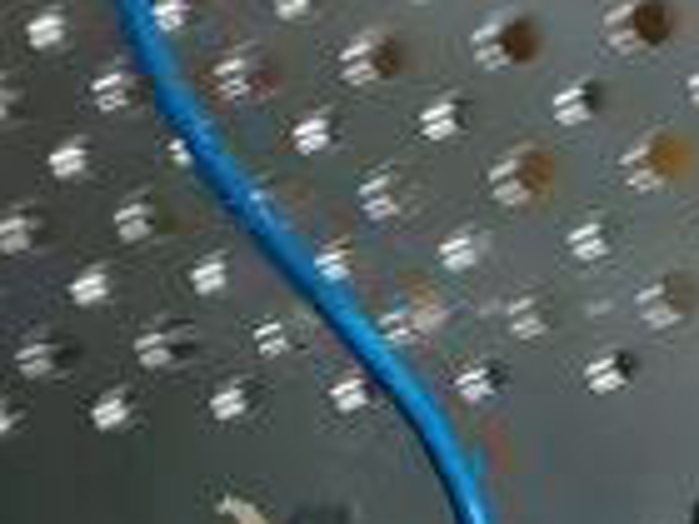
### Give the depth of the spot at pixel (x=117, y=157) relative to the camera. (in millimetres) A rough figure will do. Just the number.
240

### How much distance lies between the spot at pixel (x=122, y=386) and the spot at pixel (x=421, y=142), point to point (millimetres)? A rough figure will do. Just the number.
62

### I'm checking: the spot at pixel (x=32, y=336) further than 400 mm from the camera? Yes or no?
no

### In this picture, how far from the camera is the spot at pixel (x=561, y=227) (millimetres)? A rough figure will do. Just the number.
222

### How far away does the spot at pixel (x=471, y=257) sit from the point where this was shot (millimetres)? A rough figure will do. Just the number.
226

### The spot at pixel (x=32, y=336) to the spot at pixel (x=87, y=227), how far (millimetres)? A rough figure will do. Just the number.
20

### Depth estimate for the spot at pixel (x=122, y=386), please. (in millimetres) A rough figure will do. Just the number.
242

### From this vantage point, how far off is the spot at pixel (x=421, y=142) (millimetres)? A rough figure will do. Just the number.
227

